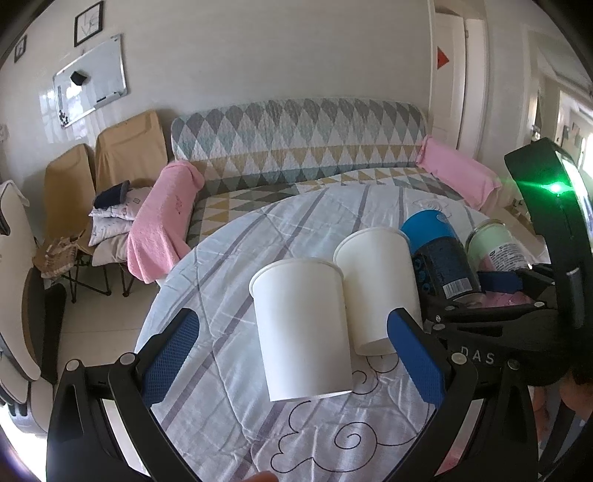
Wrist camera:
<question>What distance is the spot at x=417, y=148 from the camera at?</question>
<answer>approx. 122.6 cm</answer>
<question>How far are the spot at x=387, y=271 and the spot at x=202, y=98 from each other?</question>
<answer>approx. 129.7 cm</answer>
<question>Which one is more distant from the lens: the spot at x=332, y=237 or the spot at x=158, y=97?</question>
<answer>the spot at x=158, y=97</answer>
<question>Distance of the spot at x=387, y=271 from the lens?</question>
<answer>approx. 15.1 cm</answer>
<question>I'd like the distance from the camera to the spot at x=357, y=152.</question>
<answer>approx. 117.5 cm</answer>
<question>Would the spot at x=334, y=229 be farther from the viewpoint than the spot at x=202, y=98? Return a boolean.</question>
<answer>false</answer>
